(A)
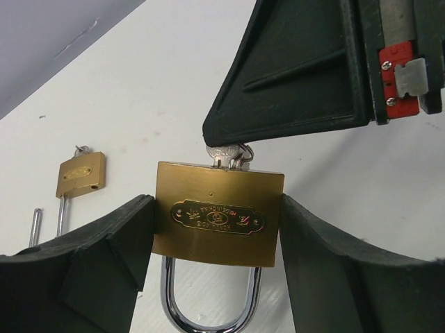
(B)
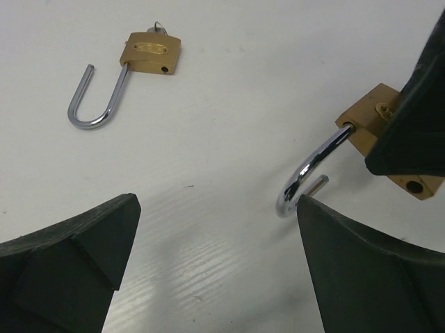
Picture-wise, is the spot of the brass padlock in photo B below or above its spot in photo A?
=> above
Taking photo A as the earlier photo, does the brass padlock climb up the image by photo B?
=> yes
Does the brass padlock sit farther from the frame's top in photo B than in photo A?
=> no
